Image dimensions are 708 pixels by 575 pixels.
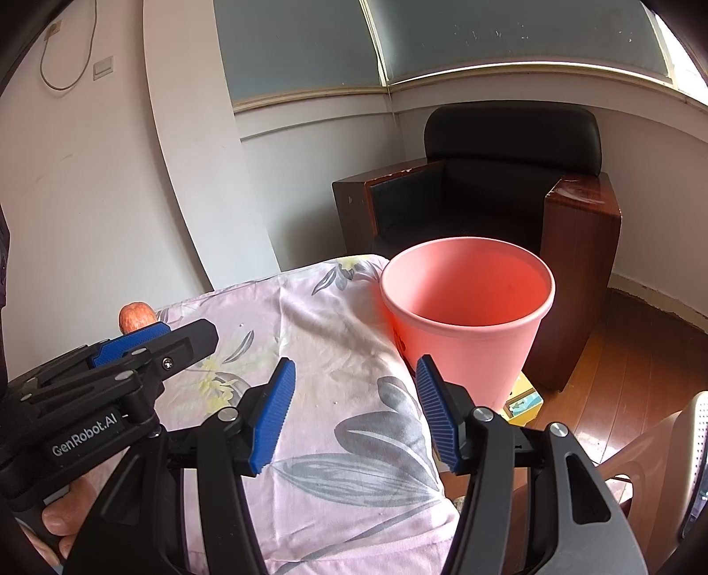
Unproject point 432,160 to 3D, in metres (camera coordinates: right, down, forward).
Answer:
(0.334, -0.566, 1.052)

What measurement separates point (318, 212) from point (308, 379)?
118.4cm

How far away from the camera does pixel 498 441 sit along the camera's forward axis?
6.2 centimetres

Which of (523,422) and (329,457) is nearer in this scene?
(329,457)

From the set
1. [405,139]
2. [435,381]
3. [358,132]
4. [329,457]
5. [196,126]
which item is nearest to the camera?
[435,381]

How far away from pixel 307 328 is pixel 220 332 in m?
0.149

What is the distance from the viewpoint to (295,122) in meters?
1.059

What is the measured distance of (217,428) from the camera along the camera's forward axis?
0.217 ft

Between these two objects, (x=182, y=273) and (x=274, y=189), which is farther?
(x=274, y=189)

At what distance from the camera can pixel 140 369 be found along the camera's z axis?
0.074m

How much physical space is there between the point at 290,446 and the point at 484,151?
1.162m

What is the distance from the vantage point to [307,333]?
0.343 m

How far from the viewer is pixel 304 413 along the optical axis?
0.237m

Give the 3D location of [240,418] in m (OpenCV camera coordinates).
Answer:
(-0.035, 0.039, 0.073)

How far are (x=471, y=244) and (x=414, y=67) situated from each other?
1350 millimetres

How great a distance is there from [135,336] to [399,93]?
5.410 feet

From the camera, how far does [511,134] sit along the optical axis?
2.634 ft

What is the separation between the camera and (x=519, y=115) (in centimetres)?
75.5

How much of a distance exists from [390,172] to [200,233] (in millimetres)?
703

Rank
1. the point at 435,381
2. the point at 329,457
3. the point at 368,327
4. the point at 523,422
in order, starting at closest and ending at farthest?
1. the point at 435,381
2. the point at 329,457
3. the point at 368,327
4. the point at 523,422

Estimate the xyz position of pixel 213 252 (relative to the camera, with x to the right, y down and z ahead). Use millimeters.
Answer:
(-504, -139, 869)

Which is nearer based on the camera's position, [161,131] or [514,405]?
[514,405]

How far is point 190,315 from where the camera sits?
0.439m
